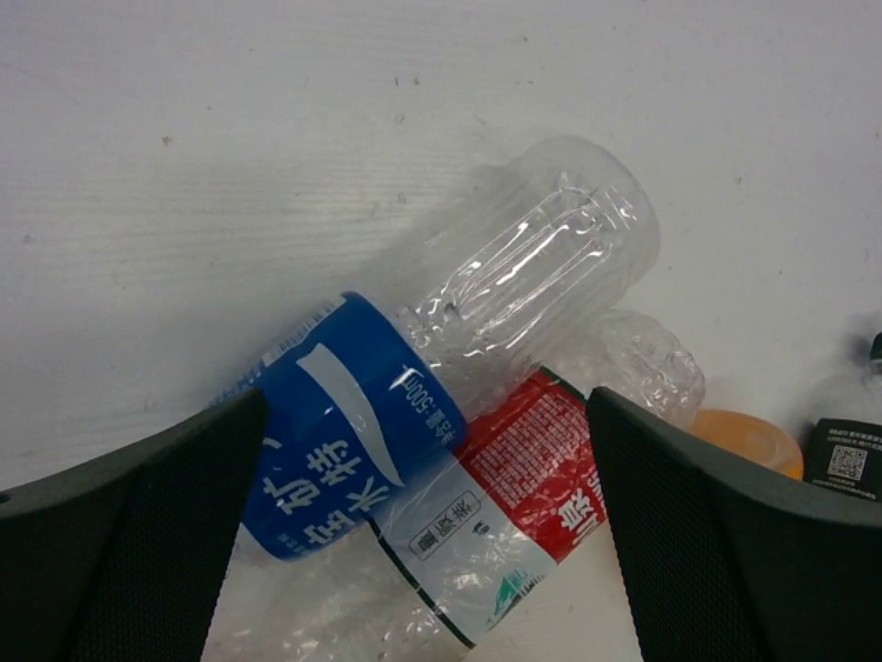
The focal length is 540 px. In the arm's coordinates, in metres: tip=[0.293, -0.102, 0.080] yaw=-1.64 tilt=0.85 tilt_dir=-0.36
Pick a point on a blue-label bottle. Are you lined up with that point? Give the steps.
Blue-label bottle: at (338, 448)
Spot straight below the gripper: (409, 416)
Error right in the picture ≈ -0.020 m
Error up in the picture ≈ -0.008 m
Picture right, in the arm's axes = (cos(yaw), sin(yaw)) = (cos(-1.64), sin(-1.64)) = (-0.069, -0.998)
Picture up, in the arm's axes = (-sin(yaw), cos(yaw)) = (0.998, -0.069)
Move = error right · picture right + error up · picture up = -0.020 · (-0.069, -0.998) + (-0.008) · (0.998, -0.069) = (-0.007, 0.021) m
New position = tip + move = (0.293, -0.102) + (-0.007, 0.021) = (0.286, -0.081) m
Distance to move = √((-0.007)² + 0.021²) = 0.022 m
Lined up (within 0.02 m)? 0.022 ≥ 0.02, so no
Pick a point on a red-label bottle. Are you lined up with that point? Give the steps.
Red-label bottle: at (531, 462)
Spot straight below the gripper: (409, 416)
Error right in the picture ≈ 0.043 m
Error up in the picture ≈ -0.019 m
Picture right, in the arm's axes = (cos(yaw), sin(yaw)) = (cos(-1.64), sin(-1.64)) = (-0.069, -0.998)
Picture up, in the arm's axes = (-sin(yaw), cos(yaw)) = (0.998, -0.069)
Move = error right · picture right + error up · picture up = 0.043 · (-0.069, -0.998) + (-0.019) · (0.998, -0.069) = (-0.022, -0.042) m
New position = tip + move = (0.293, -0.102) + (-0.022, -0.042) = (0.271, -0.144) m
Distance to move = √((-0.022)² + (-0.042)²) = 0.047 m
Lined up (within 0.02 m)? 0.047 ≥ 0.02, so no
